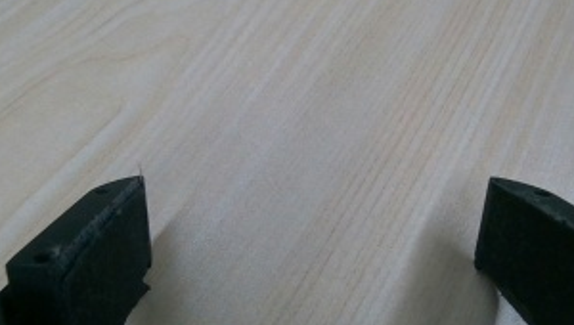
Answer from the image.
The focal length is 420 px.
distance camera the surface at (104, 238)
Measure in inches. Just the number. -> 2.7
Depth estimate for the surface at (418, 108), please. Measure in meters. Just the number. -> 0.126
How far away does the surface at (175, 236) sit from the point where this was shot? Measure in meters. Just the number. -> 0.105
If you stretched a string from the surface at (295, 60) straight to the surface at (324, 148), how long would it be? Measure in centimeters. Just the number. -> 3.4
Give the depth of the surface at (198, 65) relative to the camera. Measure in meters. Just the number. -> 0.133
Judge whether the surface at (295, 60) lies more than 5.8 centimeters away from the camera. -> Yes.
